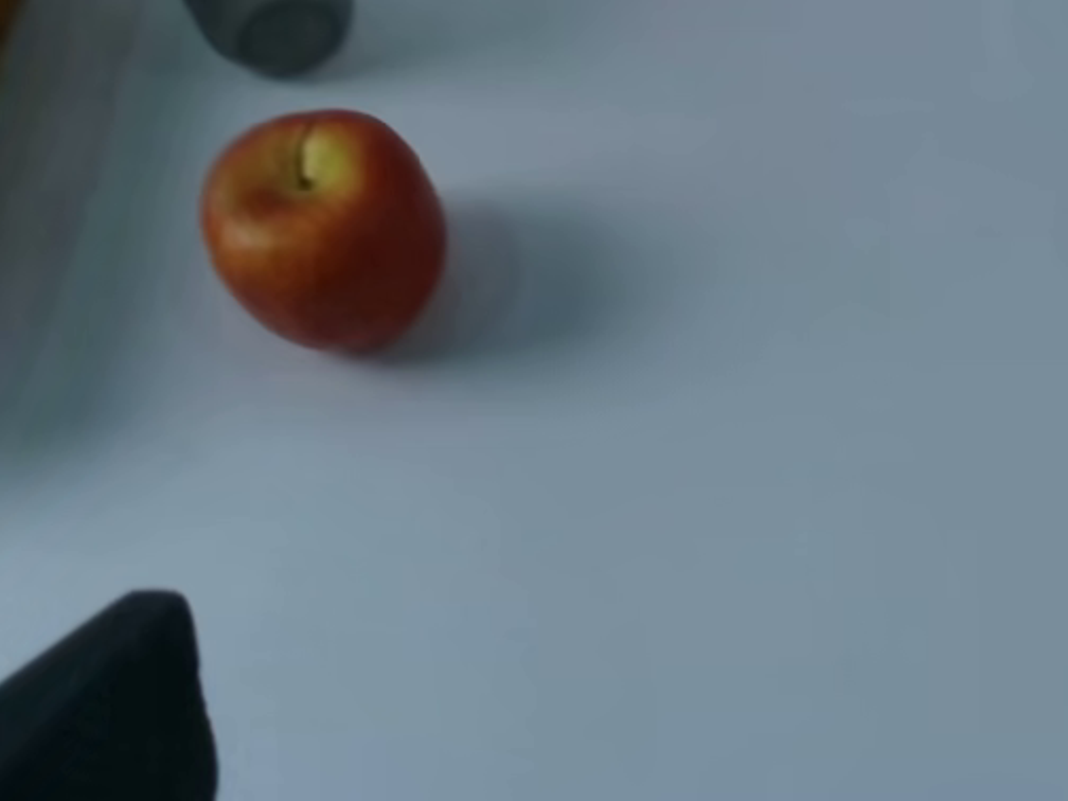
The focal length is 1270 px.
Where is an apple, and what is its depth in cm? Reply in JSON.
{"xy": [321, 206], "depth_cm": 40.9}
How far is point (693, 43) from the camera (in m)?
0.53
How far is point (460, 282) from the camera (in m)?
0.47
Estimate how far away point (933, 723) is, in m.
0.38
